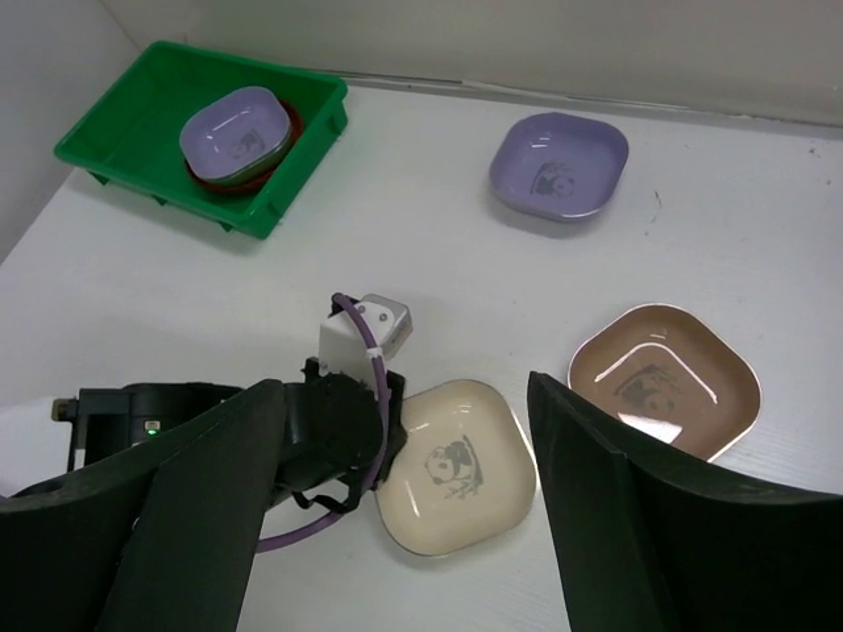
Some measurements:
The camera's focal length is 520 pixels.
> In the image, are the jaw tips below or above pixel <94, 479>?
above
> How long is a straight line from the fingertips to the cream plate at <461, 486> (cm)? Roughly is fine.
around 36 centimeters
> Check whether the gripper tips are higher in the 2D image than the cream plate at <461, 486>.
yes
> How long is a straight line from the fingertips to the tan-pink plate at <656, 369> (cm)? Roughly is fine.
around 42 centimeters
